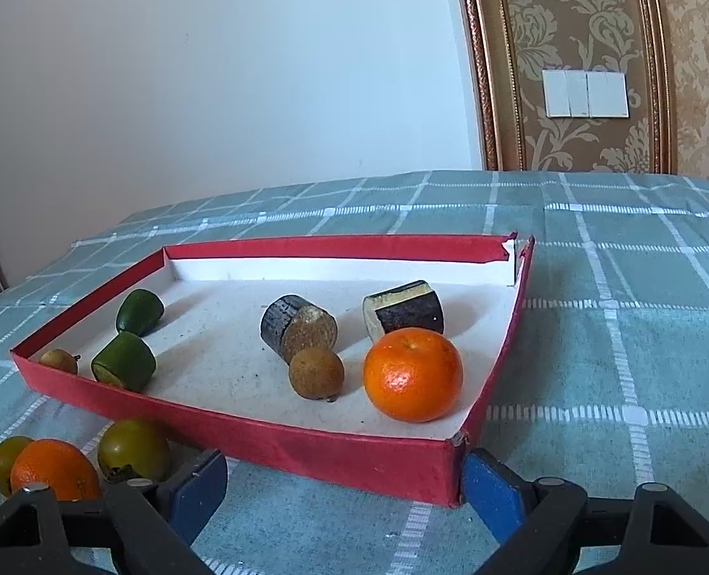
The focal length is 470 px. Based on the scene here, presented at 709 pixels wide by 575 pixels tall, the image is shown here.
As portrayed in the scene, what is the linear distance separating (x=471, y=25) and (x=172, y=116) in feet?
2.016

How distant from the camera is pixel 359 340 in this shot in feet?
0.911

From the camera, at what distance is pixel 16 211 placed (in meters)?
0.986

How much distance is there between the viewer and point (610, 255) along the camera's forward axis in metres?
0.336

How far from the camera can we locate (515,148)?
80.9cm

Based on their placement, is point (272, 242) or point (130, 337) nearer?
point (130, 337)

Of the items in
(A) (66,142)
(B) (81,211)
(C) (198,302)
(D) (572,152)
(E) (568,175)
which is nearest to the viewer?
(C) (198,302)

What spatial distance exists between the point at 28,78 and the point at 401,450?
47.39 inches

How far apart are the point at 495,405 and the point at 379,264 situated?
0.512 ft

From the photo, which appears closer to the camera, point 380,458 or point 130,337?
point 380,458

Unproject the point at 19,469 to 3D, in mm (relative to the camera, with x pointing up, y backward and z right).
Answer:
(-74, -155, -144)

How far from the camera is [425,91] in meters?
0.865

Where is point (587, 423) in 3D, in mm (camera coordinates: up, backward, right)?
(-58, -186, 104)

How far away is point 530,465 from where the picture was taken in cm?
17.2

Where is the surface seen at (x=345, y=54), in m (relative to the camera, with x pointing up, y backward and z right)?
(0.454, -0.843, -0.015)

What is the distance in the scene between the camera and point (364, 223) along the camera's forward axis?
19.49 inches

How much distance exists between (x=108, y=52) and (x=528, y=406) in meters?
1.057

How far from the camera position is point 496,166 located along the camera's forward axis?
821 millimetres

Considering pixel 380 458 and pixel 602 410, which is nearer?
pixel 380 458

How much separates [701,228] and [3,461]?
562 millimetres

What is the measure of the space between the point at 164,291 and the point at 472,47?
26.02 inches

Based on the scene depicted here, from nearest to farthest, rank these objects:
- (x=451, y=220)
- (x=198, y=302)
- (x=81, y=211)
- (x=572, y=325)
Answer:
(x=572, y=325)
(x=198, y=302)
(x=451, y=220)
(x=81, y=211)

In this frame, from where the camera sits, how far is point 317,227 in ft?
1.678
